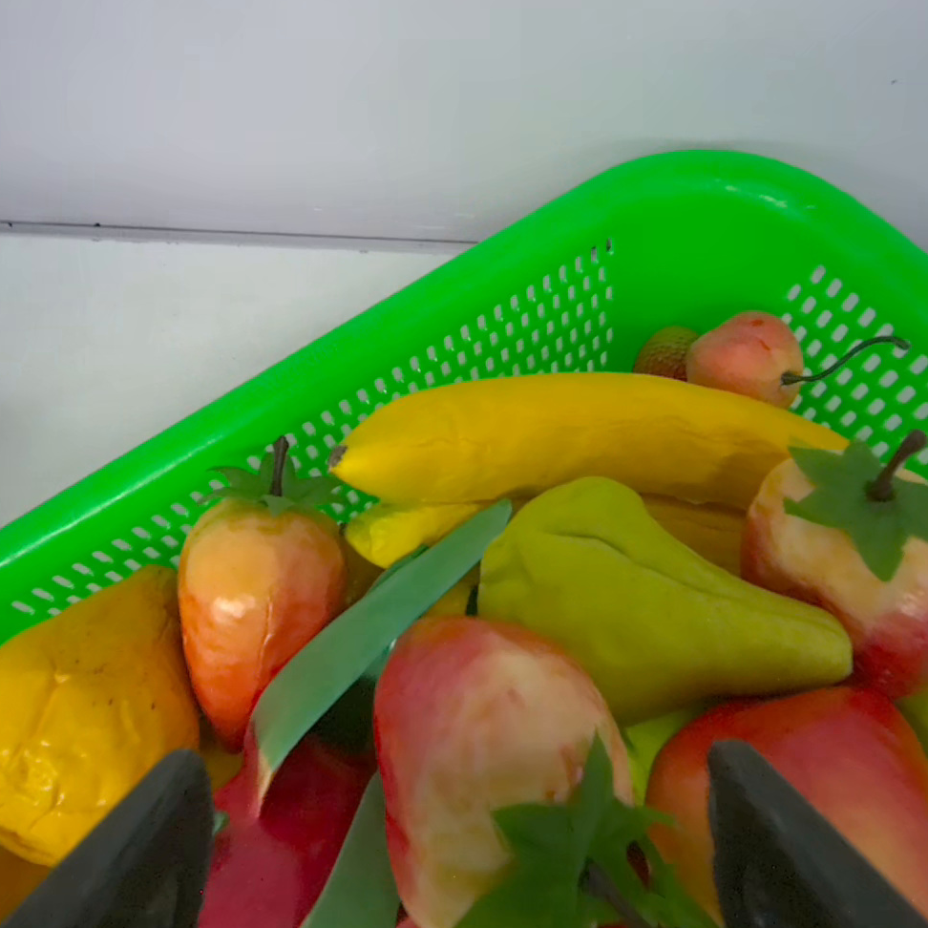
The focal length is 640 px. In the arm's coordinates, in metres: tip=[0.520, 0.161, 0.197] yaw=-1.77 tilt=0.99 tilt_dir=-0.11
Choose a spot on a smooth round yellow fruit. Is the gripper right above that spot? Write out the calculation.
Smooth round yellow fruit: at (73, 708)
Spot straight below the gripper: (458, 780)
Gap right in the picture ≈ -0.101 m
Gap up in the picture ≈ 0.016 m
Picture right, in the arm's axes = (cos(yaw), sin(yaw)) = (cos(-1.77), sin(-1.77)) = (-0.198, -0.980)
Picture up, in the arm's axes = (-sin(yaw), cos(yaw)) = (0.980, -0.198)
Move = gap right × picture right + gap up × picture up = -0.101 × (-0.198, -0.980) + 0.016 × (0.980, -0.198) = (0.036, 0.096) m
New position = tip + move = (0.520, 0.161) + (0.036, 0.096) = (0.556, 0.257) m
Distance to move = √(0.036² + 0.096²) = 0.103 m
Lined up (within 0.02 m)? 0.103 ≥ 0.02, so no
